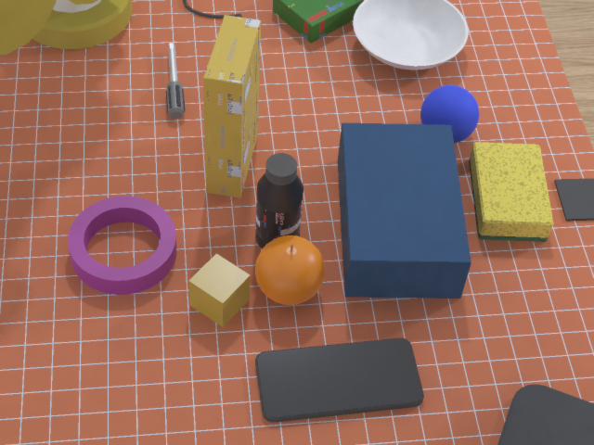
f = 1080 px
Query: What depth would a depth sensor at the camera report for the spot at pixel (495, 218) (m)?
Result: About 1.111 metres
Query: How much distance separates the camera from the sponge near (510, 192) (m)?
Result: About 1.134 metres
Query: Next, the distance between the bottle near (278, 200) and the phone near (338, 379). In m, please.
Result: About 0.180 metres
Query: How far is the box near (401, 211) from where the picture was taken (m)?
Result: About 1.070 metres
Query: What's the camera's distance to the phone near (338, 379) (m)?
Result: About 1.010 metres
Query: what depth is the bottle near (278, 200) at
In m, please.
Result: About 1.044 metres
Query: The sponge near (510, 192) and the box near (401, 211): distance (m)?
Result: About 0.137 metres
